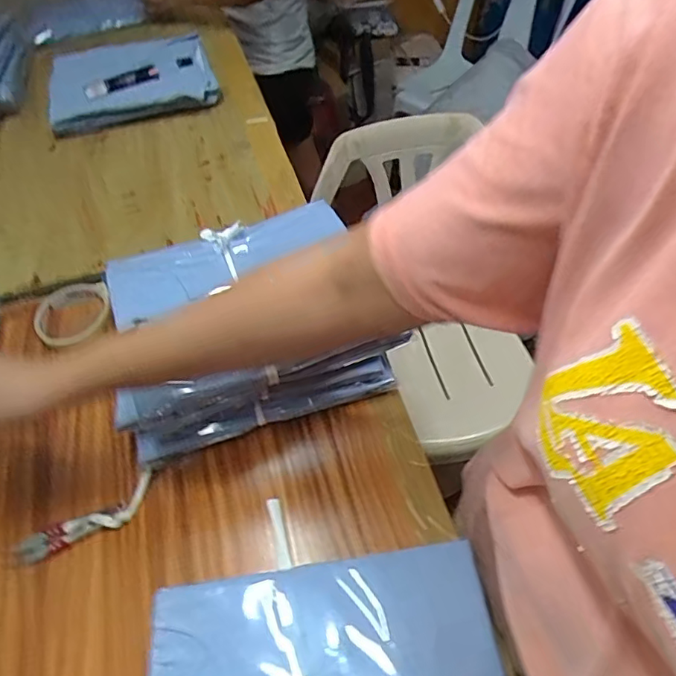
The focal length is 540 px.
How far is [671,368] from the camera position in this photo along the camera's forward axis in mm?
186

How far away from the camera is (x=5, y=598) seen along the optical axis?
17.83 inches

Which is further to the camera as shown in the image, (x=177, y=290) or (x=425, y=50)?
(x=425, y=50)

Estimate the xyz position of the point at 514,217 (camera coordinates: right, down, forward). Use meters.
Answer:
(0.083, -0.057, 0.257)

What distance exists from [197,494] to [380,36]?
188.1 cm

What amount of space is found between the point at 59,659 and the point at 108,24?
46.79 inches

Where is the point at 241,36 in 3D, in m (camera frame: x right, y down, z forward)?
(-0.210, -0.656, 1.180)

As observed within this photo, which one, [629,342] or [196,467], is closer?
[629,342]

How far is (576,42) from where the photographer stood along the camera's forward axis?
0.216m

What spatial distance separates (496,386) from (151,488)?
30.96 inches

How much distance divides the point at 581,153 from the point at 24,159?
0.848m

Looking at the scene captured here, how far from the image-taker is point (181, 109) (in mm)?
906

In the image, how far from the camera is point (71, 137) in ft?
2.817

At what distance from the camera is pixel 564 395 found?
0.225 m

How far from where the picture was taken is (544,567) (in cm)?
32.1

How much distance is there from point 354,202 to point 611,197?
90.7 cm

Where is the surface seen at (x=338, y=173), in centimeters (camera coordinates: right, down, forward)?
(0.1, -31.3, 103.5)

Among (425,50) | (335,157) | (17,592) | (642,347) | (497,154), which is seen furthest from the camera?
(425,50)

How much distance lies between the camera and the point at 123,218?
758 millimetres

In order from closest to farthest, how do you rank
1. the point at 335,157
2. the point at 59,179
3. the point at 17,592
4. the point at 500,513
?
the point at 500,513, the point at 17,592, the point at 59,179, the point at 335,157

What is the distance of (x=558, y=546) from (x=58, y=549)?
16.07 inches

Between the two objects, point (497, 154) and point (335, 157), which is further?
point (335, 157)

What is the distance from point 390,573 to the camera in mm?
422
